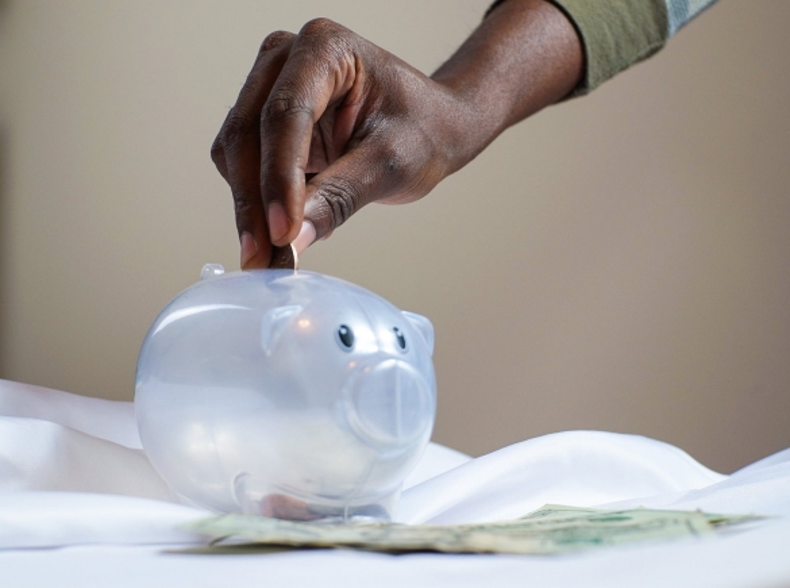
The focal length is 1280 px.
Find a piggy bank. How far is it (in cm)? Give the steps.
Position in the image: (286, 396)
Edges: (135, 383), (435, 410)
Apparent size = √((435 − 135)² + (410 − 383)²) = 301 px
Actual size ≈ 11.3 cm
Depth = focal length × actual size / apparent size = 1280 × 11.3 / 301 = 48.1 cm
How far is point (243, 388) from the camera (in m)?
0.470
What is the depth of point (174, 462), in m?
0.492
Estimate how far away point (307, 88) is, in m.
0.603
